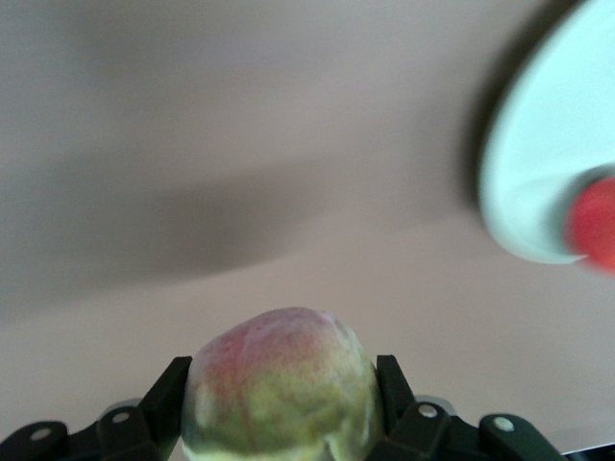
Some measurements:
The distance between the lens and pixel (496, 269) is 33 centimetres.
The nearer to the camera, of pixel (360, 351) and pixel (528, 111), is pixel (360, 351).
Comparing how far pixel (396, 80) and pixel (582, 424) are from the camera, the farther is pixel (582, 424).
